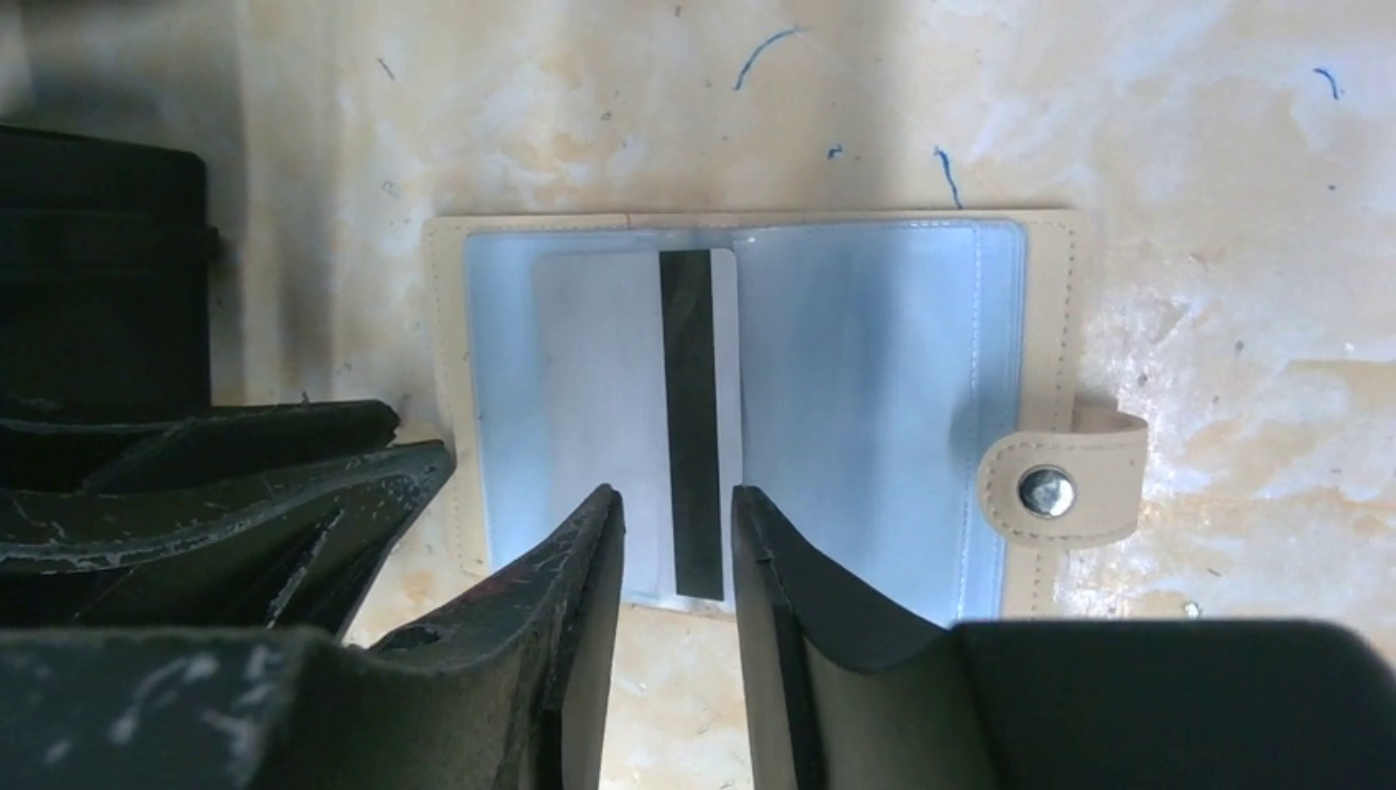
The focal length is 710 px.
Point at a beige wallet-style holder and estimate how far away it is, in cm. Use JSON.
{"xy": [889, 410], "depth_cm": 16.7}
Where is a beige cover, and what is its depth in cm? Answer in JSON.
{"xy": [1092, 443], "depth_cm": 13.3}
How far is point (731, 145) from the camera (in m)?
0.167
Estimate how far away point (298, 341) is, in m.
0.218
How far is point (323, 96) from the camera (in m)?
0.199
